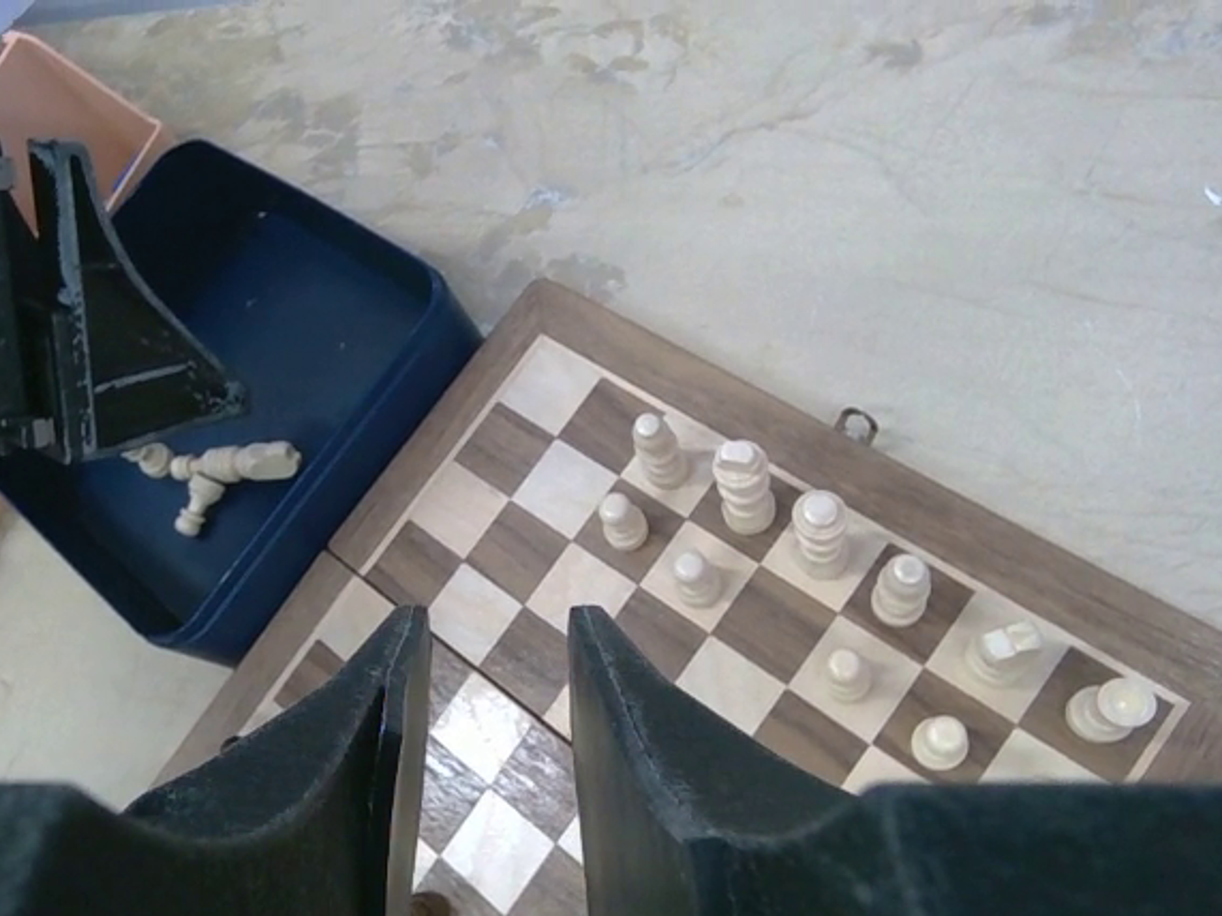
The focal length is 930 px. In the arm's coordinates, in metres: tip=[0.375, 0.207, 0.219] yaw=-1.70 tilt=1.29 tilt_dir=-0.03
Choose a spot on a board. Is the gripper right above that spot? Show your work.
Board: pixel (467, 540)
Going straight down, the gripper lands at: (696, 773)
Error right in the image ≈ -0.076 m
Error up in the image ≈ 0.087 m
Image right, in the arm's axes = (cos(yaw), sin(yaw)) = (cos(-1.70), sin(-1.70)) = (-0.129, -0.992)
Image up, in the arm's axes = (-sin(yaw), cos(yaw)) = (0.992, -0.129)
Move = error right · image right + error up · image up = -0.076 · (-0.129, -0.992) + 0.087 · (0.992, -0.129) = (0.096, 0.064) m
Goal = tip + move = (0.375, 0.207) + (0.096, 0.064) = (0.471, 0.271) m
Distance to move = √(0.096² + 0.064²) = 0.115 m
Lined up (within 0.02 m)? 0.115 ≥ 0.02, so no
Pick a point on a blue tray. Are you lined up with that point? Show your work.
Blue tray: pixel (328, 319)
Going straight down, the gripper lands at: (696, 773)
Error right in the image ≈ -0.156 m
Error up in the image ≈ 0.217 m
Image right, in the arm's axes = (cos(yaw), sin(yaw)) = (cos(-1.70), sin(-1.70)) = (-0.129, -0.992)
Image up, in the arm's axes = (-sin(yaw), cos(yaw)) = (0.992, -0.129)
Move = error right · image right + error up · image up = -0.156 · (-0.129, -0.992) + 0.217 · (0.992, -0.129) = (0.235, 0.127) m
Goal = tip + move = (0.375, 0.207) + (0.235, 0.127) = (0.610, 0.334) m
Distance to move = √(0.235² + 0.127²) = 0.267 m
Lined up (within 0.02 m)? 0.267 ≥ 0.02, so no
